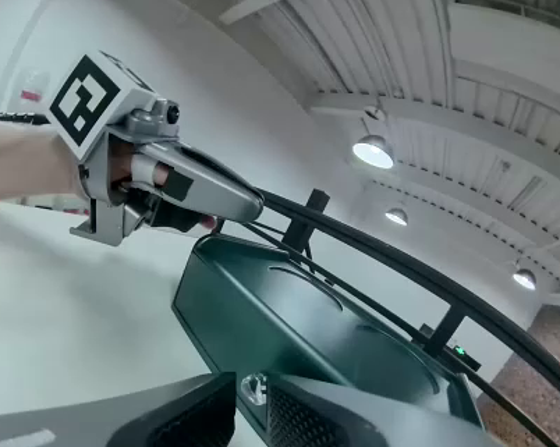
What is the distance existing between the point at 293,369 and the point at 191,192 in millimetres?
144

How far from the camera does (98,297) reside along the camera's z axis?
0.14 m

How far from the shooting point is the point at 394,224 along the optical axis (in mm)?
4908

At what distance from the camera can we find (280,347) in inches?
4.37

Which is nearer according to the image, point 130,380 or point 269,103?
point 130,380

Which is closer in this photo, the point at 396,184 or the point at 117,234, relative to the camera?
the point at 117,234

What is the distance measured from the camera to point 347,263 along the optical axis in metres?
4.67

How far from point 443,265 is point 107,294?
5760 mm

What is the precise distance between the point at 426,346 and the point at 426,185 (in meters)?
4.02

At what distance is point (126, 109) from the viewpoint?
0.416 ft

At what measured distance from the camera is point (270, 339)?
0.12 m

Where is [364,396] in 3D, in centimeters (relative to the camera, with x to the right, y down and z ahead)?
(3.6, 6.5, 6.4)

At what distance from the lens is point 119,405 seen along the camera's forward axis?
41 mm

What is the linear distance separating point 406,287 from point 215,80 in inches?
200.25

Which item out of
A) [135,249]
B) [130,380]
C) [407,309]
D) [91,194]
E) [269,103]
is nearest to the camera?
[130,380]

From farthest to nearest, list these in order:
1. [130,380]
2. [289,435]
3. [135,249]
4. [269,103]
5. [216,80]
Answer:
[269,103], [216,80], [135,249], [130,380], [289,435]

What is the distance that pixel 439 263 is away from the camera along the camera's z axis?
14.177 feet

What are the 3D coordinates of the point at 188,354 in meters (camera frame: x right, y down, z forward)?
(-0.073, 0.104, 0.137)

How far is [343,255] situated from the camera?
15.467 ft

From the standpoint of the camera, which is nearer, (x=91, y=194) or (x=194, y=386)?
(x=194, y=386)

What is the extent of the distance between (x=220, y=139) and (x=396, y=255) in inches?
98.58

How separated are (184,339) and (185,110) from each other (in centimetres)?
270.4

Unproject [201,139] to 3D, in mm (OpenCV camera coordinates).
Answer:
(-926, -1055, 2474)
